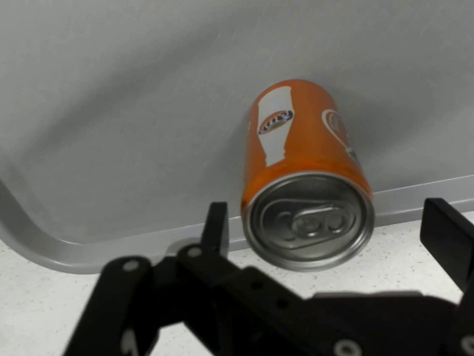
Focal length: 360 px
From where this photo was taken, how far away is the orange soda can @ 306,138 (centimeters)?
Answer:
It's about 15.5 cm away.
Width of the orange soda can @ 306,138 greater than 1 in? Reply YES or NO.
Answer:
YES.
